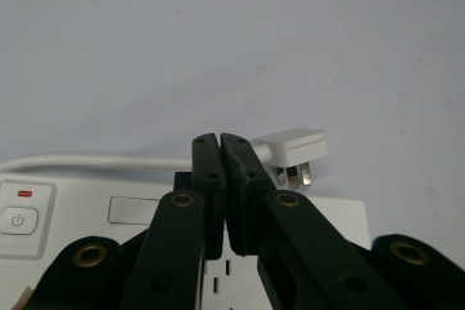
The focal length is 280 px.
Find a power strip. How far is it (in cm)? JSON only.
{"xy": [45, 211], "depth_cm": 14.4}
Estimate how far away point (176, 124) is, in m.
0.198
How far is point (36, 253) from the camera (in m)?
0.138
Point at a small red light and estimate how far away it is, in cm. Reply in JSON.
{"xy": [22, 193], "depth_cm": 14.5}
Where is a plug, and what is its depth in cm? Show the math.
Pixel: (295, 146)
Endpoints: (269, 164), (327, 152)
Size in the image = sqrt((327 - 269)^2 + (164 - 152)^2) = 59 px
Real size: about 3.6 cm
Depth = focal length * real size / size in the image = 280 * 3.6 / 59 = 17.1 cm
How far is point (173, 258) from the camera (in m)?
0.055
